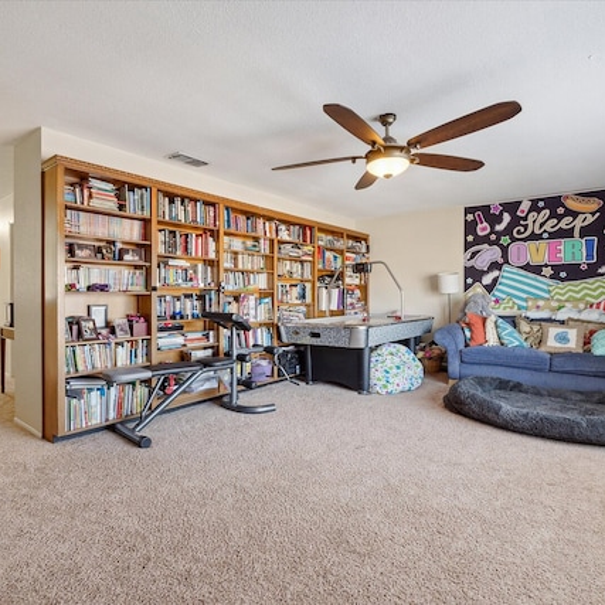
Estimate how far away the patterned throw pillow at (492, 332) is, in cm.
465.2
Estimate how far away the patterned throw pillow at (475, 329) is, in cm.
470.3
